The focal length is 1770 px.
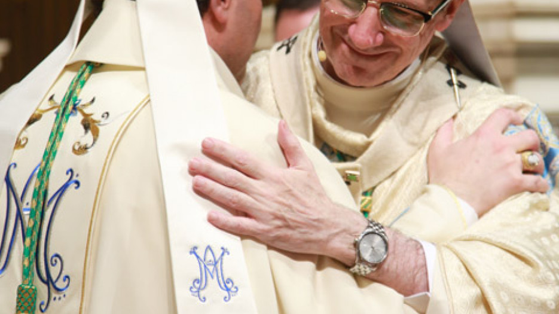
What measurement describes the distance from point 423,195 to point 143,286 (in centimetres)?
173

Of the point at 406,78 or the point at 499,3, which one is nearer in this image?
the point at 406,78

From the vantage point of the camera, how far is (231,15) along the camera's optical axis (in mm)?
5062

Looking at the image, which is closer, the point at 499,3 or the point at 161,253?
the point at 161,253

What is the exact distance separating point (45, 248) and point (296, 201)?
649 mm

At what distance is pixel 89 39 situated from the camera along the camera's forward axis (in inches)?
183

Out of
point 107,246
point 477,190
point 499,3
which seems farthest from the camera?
point 499,3

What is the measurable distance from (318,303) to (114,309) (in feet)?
1.68

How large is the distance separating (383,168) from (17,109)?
5.80 feet

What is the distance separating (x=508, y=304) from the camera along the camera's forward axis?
16.4 feet

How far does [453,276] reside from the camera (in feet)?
16.3

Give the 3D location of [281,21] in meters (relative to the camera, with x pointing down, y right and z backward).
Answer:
(-0.70, 0.01, -9.24)

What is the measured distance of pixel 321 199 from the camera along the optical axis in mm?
4508

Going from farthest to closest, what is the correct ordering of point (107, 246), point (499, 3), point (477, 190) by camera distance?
point (499, 3), point (477, 190), point (107, 246)

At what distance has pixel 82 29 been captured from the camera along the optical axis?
8219mm

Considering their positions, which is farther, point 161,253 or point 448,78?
point 448,78

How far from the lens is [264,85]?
6.47 meters

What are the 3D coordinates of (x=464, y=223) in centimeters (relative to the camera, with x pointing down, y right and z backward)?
(20, 57, -546)

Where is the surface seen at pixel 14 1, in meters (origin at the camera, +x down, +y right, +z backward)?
(-0.81, -1.38, -9.23)

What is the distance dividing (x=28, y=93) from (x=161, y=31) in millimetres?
400

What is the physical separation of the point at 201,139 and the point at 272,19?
636cm

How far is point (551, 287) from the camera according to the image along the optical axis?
5121mm

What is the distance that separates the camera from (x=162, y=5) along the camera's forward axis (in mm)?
4609
